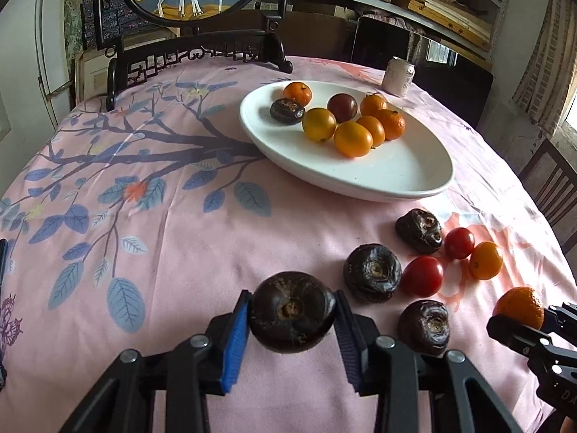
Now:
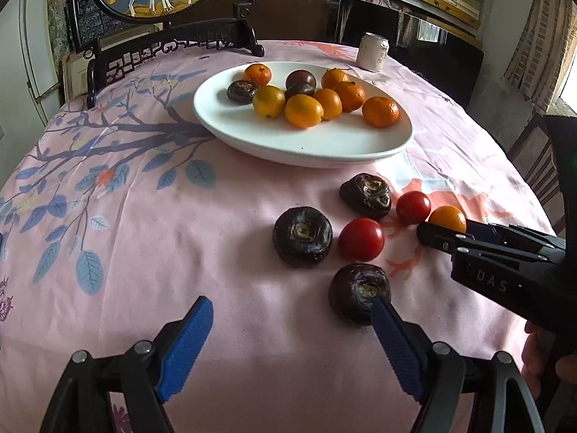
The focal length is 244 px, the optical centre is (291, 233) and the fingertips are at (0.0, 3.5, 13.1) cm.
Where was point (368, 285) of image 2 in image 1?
[434, 320]
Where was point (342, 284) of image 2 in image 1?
[414, 320]
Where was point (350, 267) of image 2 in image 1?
[419, 304]
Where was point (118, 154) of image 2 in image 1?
[149, 165]
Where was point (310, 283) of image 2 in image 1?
[380, 318]
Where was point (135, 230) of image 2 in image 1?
[182, 259]
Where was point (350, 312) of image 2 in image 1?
[421, 346]
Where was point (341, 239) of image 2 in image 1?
[406, 276]
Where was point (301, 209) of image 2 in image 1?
[373, 246]
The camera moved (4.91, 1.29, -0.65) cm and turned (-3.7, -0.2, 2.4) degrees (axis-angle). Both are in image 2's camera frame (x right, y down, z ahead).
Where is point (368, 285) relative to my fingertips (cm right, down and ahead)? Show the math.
In image 1: (434, 320)
Lens distortion: too large to triangulate
Depth ≈ 14.2 cm
Right of the camera ≈ 4.7 cm
Down from the camera ≈ 3.2 cm
Offset = (right, down, depth) - fingertips = (4.7, 3.2, 14.2) - (0.0, 3.5, 13.1) = (4.7, -0.3, 1.1) cm
Would the fingertips close on that exact spot? maybe
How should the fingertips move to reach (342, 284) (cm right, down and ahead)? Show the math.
In image 1: (414, 320)
Lens distortion: too large to triangulate
Depth ≈ 14.0 cm
Right of the camera = (x - centre x) × depth / focal length = (342 - 291) × 14.0 / 244 = 2.9 cm
Down from the camera = (y - centre y) × depth / focal length = (284 - 233) × 14.0 / 244 = 2.9 cm
Offset = (right, down, depth) - fingertips = (2.9, 2.9, 14.0) - (0.0, 3.5, 13.1) = (2.9, -0.6, 0.9) cm
Would the fingertips close on that exact spot? maybe
